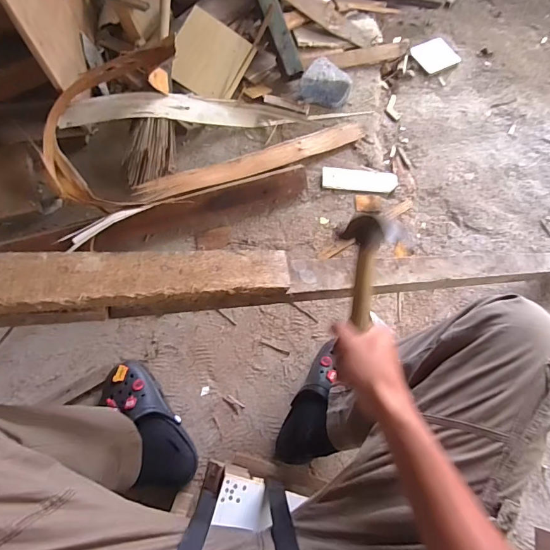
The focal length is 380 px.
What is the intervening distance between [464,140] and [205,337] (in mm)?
931

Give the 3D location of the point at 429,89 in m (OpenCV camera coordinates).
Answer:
(0.494, -0.593, 1.158)

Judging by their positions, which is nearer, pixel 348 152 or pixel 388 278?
pixel 388 278

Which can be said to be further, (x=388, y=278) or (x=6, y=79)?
(x=6, y=79)

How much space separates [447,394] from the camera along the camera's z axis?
457 mm

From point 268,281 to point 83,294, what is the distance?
0.23m

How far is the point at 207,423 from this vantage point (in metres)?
0.79

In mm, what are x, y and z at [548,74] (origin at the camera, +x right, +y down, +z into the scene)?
(908, -666, 1188)

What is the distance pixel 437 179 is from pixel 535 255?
31.4cm

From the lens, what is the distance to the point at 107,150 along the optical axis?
1045 millimetres

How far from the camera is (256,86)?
3.601 feet

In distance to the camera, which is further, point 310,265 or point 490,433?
point 310,265

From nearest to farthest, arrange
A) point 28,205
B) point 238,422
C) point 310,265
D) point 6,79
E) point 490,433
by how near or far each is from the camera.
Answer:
point 490,433
point 310,265
point 238,422
point 28,205
point 6,79

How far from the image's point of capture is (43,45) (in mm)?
790

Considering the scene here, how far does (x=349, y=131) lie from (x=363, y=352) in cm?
78.4

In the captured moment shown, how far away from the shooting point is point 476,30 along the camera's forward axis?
1.25m

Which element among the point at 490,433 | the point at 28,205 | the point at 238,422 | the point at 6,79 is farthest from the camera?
the point at 6,79

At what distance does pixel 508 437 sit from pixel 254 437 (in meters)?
0.49

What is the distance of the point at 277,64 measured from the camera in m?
1.10

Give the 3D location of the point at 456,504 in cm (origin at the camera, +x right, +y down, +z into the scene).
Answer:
(16.6, 20.7, 35.9)

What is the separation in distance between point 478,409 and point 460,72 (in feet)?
3.83

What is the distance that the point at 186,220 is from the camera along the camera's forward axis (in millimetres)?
934

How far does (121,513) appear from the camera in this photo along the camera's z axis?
16.81 inches
